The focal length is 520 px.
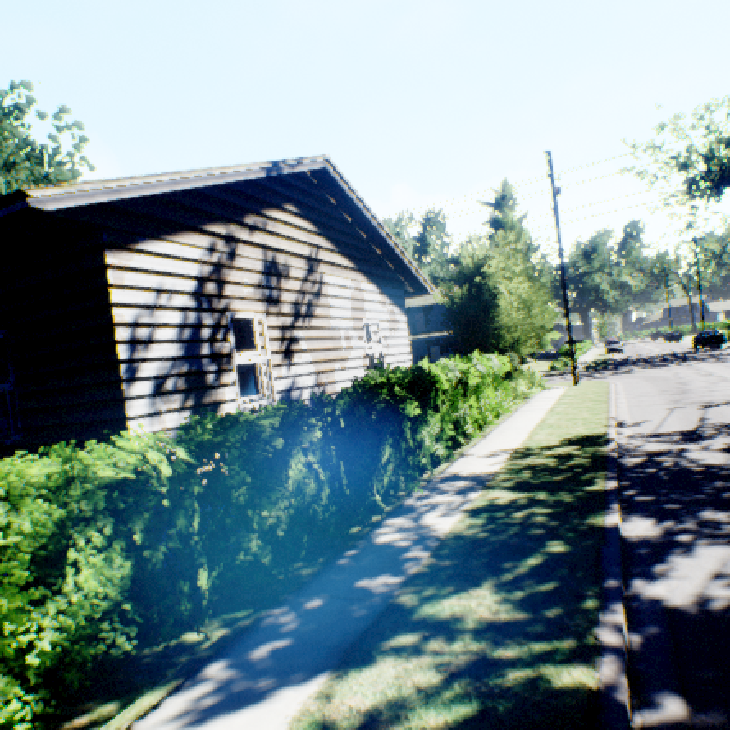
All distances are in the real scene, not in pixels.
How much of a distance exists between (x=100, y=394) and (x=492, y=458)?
8.07 m

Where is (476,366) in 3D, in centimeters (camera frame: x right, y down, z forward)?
(315, 6, 1495)

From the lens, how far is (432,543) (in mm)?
6722

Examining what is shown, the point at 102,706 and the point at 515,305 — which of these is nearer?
the point at 102,706

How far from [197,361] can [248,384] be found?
10.5 m

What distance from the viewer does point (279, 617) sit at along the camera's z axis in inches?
203

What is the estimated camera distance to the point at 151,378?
6742 millimetres

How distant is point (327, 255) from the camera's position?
37.7 feet

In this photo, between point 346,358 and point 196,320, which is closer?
point 196,320

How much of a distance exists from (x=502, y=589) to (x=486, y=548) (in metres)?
1.13

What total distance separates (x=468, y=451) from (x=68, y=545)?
32.1ft

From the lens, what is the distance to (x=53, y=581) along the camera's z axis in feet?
13.0

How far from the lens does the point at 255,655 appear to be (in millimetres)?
4510

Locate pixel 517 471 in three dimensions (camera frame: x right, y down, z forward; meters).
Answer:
(2.90, 2.05, 10.01)

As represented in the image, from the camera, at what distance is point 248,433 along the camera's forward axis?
5.98m

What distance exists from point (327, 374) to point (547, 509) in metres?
5.14

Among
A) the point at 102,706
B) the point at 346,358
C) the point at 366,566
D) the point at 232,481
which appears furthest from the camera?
the point at 346,358

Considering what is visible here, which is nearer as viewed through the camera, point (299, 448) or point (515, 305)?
point (299, 448)

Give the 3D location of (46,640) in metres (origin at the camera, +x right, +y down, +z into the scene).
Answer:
(-2.31, 2.00, 3.73)

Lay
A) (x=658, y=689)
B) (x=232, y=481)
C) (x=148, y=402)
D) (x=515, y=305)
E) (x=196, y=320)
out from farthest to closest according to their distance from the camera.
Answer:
1. (x=515, y=305)
2. (x=196, y=320)
3. (x=148, y=402)
4. (x=232, y=481)
5. (x=658, y=689)

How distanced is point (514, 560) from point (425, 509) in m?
2.51

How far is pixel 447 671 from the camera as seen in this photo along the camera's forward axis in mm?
3944

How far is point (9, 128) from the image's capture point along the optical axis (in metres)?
31.1
